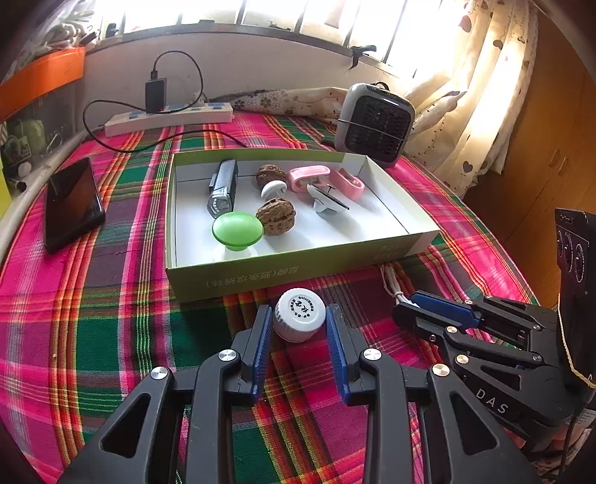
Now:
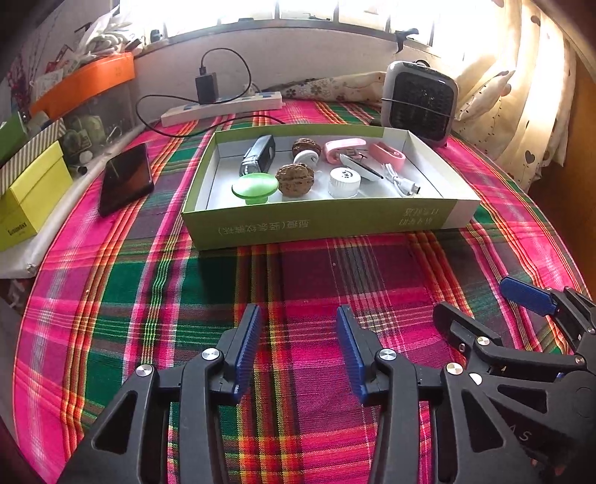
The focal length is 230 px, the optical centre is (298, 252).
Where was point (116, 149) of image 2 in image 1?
[55, 161]
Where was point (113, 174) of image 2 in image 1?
[55, 195]
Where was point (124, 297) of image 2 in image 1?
[104, 363]
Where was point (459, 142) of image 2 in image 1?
[405, 160]
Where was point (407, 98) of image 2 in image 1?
[365, 120]
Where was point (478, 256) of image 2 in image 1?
[436, 278]
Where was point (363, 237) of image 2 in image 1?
[341, 274]
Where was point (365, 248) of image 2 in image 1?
[346, 285]
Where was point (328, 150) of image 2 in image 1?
[294, 178]
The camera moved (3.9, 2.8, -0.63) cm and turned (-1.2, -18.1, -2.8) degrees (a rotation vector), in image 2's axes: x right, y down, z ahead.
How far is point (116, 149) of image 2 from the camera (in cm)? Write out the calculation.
Match in image 1: (55, 161)
Lens distortion: too large to triangulate
Estimated depth ≈ 33.1 cm
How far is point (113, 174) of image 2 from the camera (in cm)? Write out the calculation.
Match in image 1: (55, 195)
Lens distortion: too large to triangulate
Estimated depth ≈ 22.4 cm
